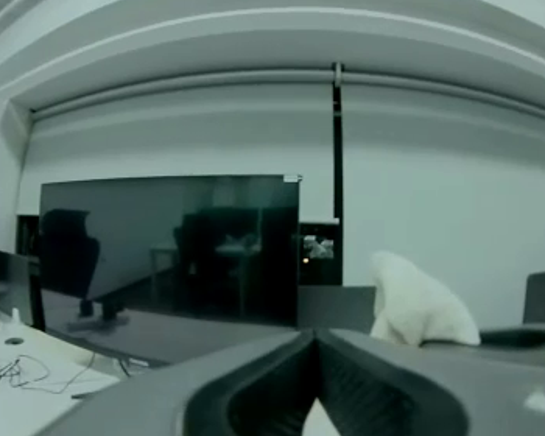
deeper object, the spot at x=371, y=239 vs the cloth @ x=421, y=301	the spot at x=371, y=239
deeper object, the spot at x=413, y=366 vs the spot at x=483, y=125	the spot at x=483, y=125
deeper object, the spot at x=111, y=186 vs the spot at x=338, y=154	the spot at x=338, y=154
depth to the spot at x=430, y=212	61 cm
the spot at x=293, y=67 depth value	68 cm
the cloth @ x=421, y=301 ↔ the spot at x=371, y=239 distance	54 cm
